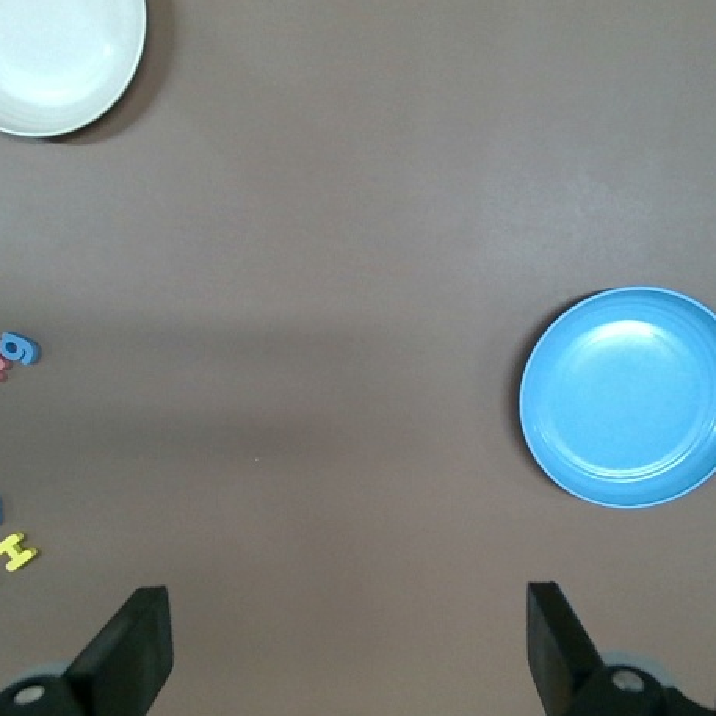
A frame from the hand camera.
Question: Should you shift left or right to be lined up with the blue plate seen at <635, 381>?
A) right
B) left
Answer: A)

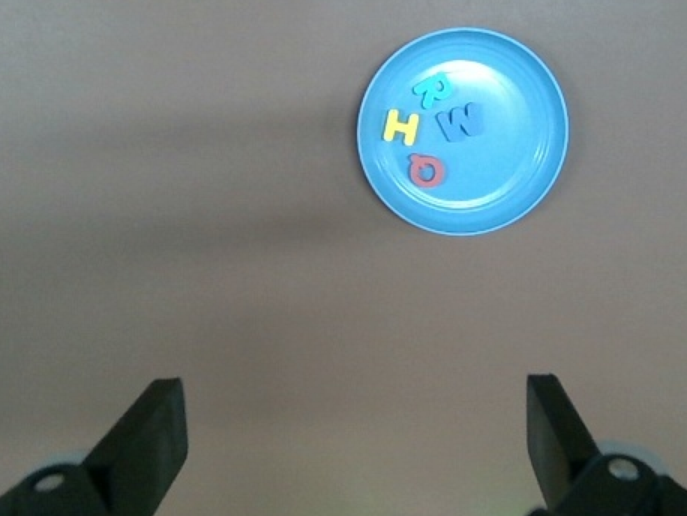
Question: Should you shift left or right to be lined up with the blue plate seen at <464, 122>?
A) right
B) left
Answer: A)

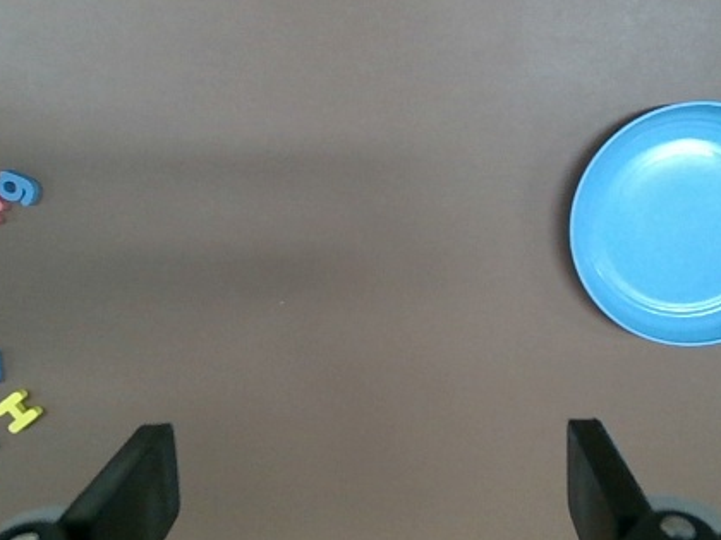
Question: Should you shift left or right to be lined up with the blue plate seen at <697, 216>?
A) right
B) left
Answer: A)

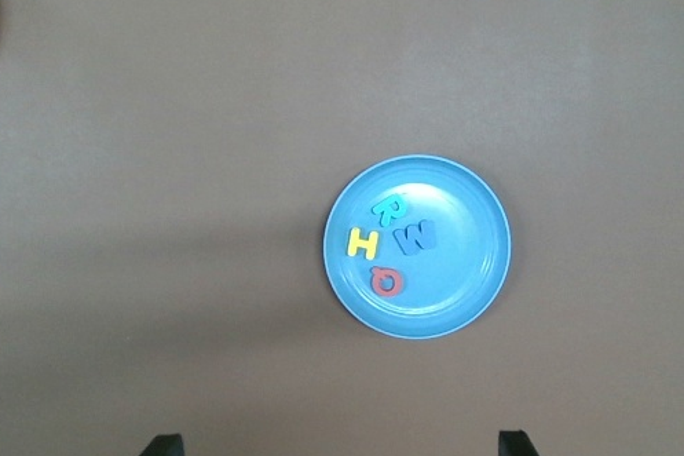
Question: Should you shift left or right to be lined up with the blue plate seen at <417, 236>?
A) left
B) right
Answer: B)

